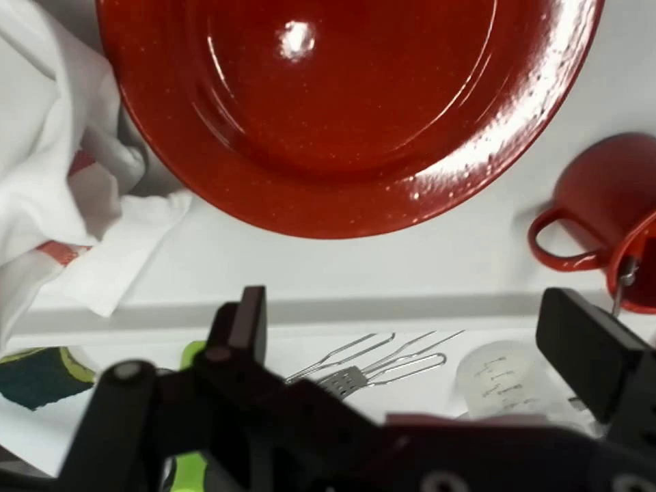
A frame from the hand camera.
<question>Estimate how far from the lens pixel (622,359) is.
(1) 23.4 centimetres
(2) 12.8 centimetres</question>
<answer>(2) 12.8 centimetres</answer>
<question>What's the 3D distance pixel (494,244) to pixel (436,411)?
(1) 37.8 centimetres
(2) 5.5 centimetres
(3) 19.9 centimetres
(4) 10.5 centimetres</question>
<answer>(3) 19.9 centimetres</answer>
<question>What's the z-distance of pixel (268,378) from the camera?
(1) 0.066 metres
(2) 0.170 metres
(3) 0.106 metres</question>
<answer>(3) 0.106 metres</answer>
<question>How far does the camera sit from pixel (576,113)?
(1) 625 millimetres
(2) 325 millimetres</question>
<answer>(2) 325 millimetres</answer>
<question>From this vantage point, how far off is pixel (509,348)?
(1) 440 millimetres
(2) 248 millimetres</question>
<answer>(1) 440 millimetres</answer>
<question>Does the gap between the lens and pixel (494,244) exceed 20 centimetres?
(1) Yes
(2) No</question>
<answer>(1) Yes</answer>
